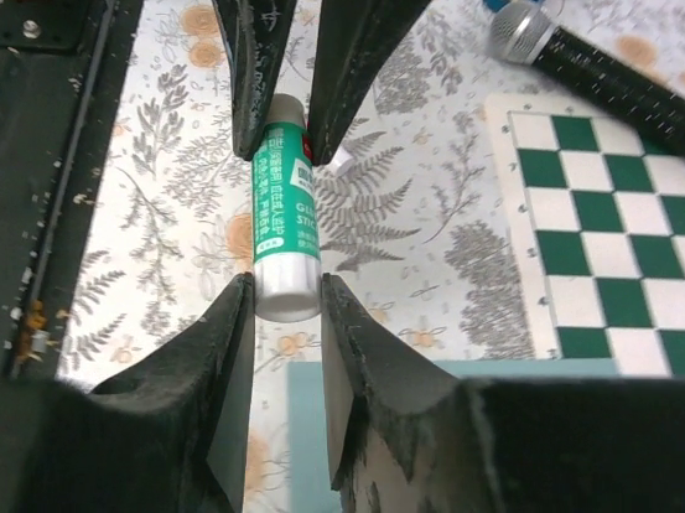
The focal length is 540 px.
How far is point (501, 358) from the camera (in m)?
0.351
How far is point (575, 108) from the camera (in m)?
0.458
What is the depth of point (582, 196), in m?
0.416
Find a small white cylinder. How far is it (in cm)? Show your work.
Pixel: (286, 249)
Edges: (253, 208), (314, 207)
Size in pixels = √((314 − 253)² + (208 − 207)²) = 61 px
Real size ≈ 1.7 cm
Distance from the camera = focal length × real size / size in pixels = 540 × 1.7 / 61 = 15.0 cm
